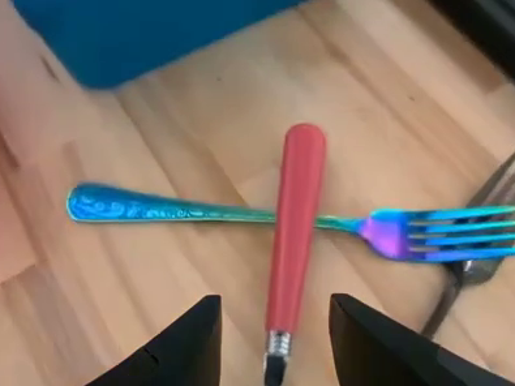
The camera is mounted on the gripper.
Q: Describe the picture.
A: A red-handled utensil lies across an iridescent fork on a wooden surface, with a darker fork at the right, a blue object above and black gripper fingers below.
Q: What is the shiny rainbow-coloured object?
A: A metal fork
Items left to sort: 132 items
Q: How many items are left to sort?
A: 132 items
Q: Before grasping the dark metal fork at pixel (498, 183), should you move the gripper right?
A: Yes.
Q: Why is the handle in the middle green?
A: It's red, not green.
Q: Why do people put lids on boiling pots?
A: A lid traps heat, so the water boils faster and uses less energy.
